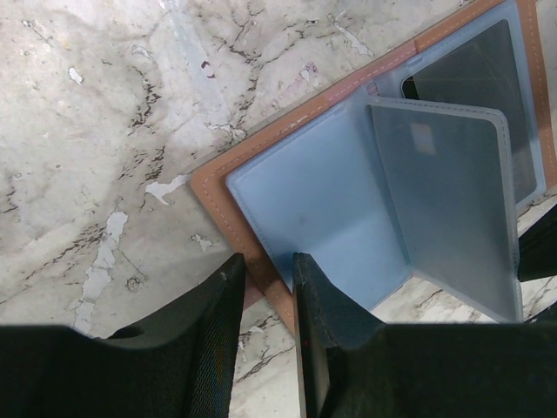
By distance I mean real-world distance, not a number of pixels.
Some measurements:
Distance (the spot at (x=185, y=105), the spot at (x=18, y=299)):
0.090 metres
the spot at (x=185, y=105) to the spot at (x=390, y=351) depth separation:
0.098 metres
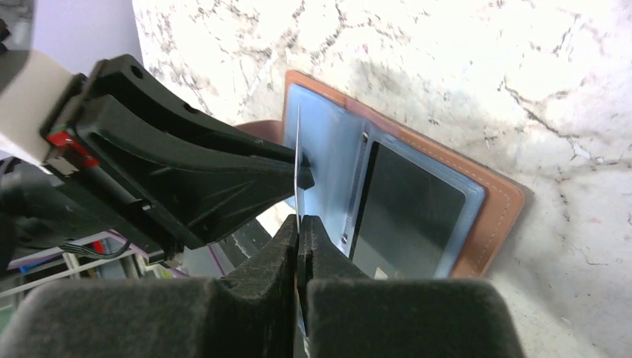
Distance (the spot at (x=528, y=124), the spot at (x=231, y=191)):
0.147 metres
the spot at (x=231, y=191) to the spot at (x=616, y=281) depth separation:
0.085 metres
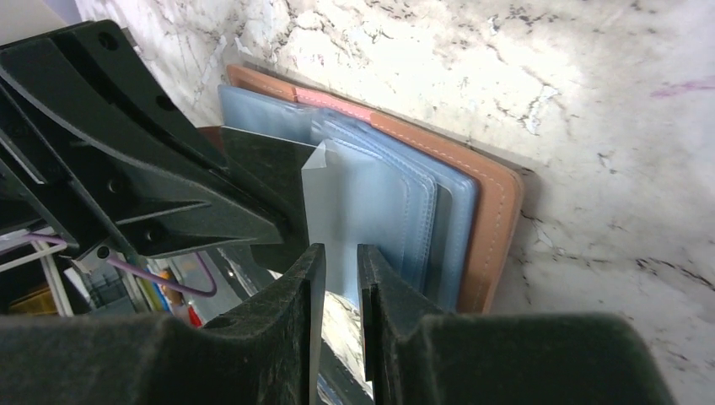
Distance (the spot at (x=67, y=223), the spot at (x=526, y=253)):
0.189 metres
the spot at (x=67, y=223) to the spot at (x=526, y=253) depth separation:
0.059 metres
